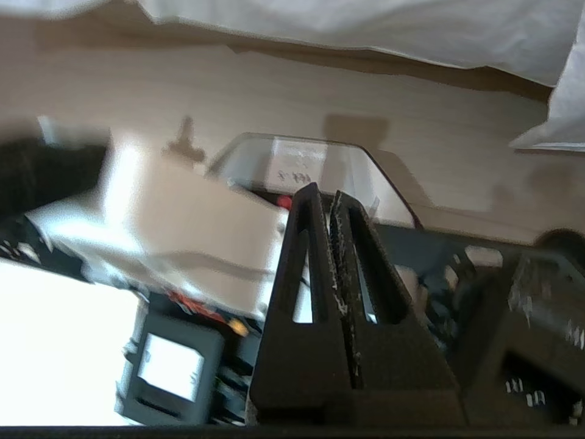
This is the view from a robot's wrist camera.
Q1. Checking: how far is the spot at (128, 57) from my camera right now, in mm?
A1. 1268 mm

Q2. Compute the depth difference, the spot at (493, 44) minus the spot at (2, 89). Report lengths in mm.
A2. -940 mm

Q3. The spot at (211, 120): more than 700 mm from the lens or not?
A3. yes

